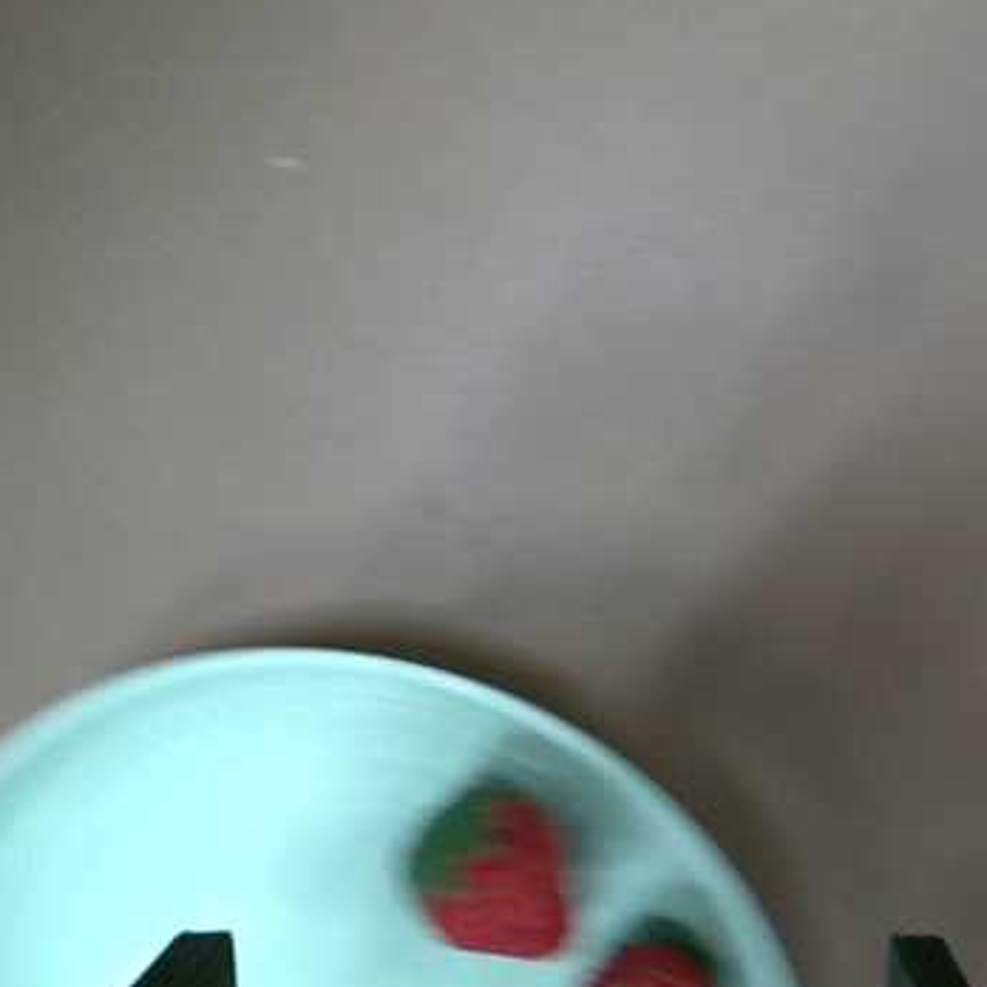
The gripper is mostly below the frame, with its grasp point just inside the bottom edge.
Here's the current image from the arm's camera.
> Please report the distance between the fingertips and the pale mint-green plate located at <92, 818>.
About 12.9 cm.
